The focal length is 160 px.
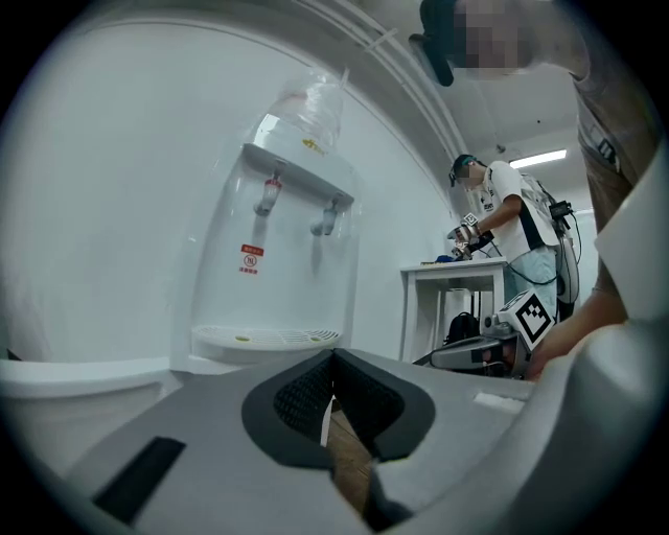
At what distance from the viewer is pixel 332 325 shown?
0.30 meters

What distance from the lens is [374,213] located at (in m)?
0.90

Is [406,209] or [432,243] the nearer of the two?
[406,209]

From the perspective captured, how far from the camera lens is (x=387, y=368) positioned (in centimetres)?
7.4

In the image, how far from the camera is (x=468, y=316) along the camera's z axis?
4.860 ft

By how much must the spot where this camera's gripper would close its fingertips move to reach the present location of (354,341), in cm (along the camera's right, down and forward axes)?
(8.7, 29.8, 59.8)

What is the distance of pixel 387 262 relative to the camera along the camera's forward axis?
92.8 cm

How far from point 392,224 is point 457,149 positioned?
236.1 cm

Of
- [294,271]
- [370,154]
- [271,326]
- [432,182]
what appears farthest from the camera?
[432,182]

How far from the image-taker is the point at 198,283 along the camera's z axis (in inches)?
6.49

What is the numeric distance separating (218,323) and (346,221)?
0.31m

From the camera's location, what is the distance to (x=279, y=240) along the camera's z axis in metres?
0.27

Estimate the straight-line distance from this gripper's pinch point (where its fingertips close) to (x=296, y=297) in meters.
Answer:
0.18

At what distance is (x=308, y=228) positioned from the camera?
30.5 centimetres

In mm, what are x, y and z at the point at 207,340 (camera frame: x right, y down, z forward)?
(-152, 87, 148)

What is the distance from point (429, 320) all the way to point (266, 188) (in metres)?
1.59

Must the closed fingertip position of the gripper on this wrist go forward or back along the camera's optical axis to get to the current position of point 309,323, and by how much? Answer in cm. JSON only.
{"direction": "forward", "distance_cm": 17.0}

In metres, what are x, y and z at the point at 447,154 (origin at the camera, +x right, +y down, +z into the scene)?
(1.828, -1.846, 1.893)

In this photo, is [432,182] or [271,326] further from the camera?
[432,182]

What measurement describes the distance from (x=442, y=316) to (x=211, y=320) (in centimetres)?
193.7

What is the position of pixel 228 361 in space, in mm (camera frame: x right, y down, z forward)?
(-137, 120, 162)

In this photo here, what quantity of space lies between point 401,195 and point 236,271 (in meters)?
1.34

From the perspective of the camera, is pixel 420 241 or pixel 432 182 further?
pixel 432 182

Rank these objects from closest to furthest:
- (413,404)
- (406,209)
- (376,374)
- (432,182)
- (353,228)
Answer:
(413,404) → (376,374) → (353,228) → (406,209) → (432,182)

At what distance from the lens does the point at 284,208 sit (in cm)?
27.6

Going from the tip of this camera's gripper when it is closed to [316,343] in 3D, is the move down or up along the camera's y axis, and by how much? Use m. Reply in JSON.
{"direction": "down", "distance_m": 0.058}

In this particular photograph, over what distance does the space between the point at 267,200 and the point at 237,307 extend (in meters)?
0.17
